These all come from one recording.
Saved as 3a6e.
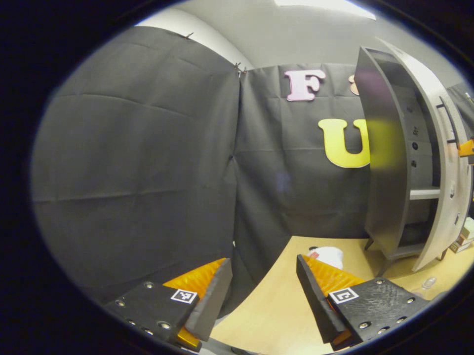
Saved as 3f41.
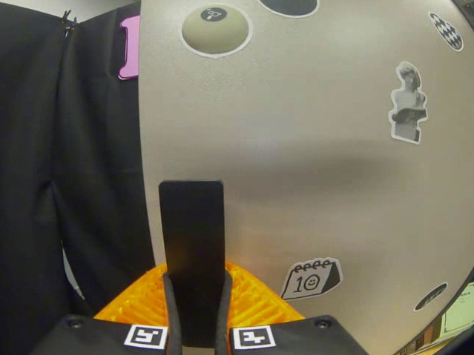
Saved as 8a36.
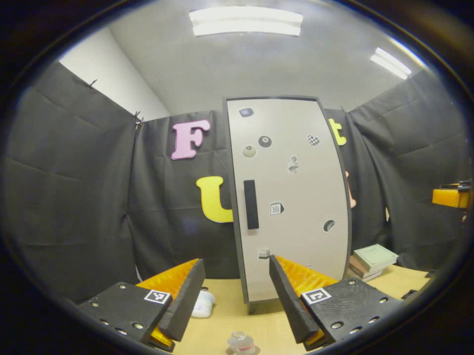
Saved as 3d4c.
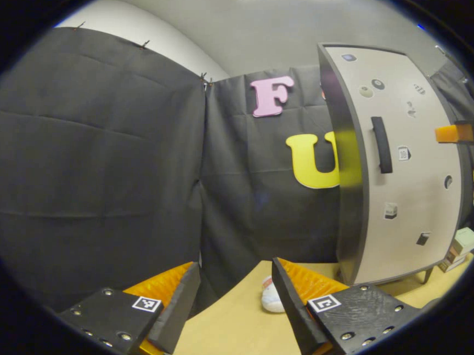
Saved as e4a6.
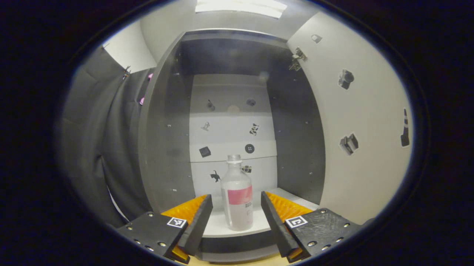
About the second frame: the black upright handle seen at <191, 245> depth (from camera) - 11.1 centimetres
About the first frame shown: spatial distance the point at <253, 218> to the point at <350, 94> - 84.1 centimetres
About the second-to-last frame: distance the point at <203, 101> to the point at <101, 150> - 86.8 centimetres
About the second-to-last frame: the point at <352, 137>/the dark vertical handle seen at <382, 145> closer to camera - the dark vertical handle seen at <382, 145>
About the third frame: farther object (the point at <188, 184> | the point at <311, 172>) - the point at <188, 184>
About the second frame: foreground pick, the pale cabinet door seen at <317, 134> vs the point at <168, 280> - the point at <168, 280>
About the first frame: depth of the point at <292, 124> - 64.0 centimetres
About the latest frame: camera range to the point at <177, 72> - 25.8 centimetres
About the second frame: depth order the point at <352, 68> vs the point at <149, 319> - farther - the point at <352, 68>
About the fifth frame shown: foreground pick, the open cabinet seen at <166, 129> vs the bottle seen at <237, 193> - the bottle
